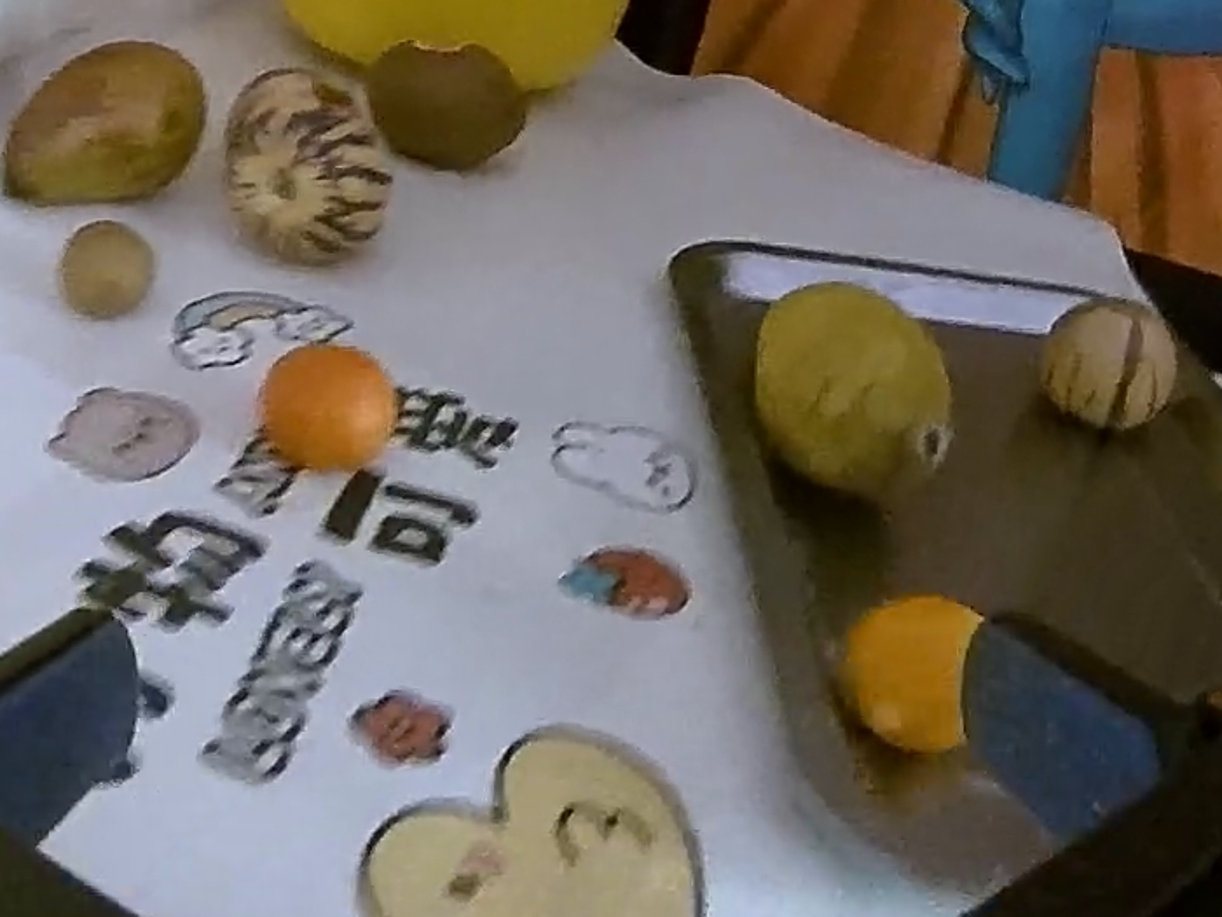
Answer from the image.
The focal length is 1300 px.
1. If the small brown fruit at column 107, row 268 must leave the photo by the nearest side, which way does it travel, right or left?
left
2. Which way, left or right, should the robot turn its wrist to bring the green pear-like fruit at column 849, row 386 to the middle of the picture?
right
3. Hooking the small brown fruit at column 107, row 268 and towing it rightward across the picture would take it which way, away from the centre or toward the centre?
toward the centre
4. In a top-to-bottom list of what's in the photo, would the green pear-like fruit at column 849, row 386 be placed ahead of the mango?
no
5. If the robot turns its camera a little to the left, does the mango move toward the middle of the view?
yes
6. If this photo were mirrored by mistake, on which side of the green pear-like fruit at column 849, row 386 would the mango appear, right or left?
right
